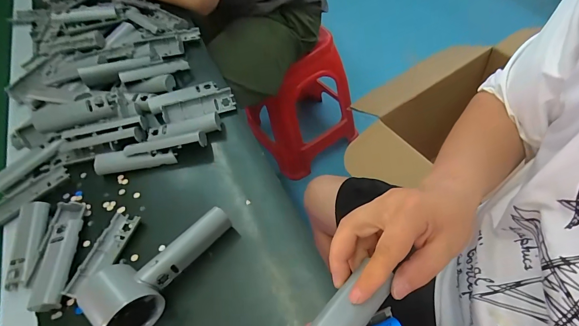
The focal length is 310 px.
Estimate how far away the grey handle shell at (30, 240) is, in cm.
37.0
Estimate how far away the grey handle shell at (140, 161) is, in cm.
42.5
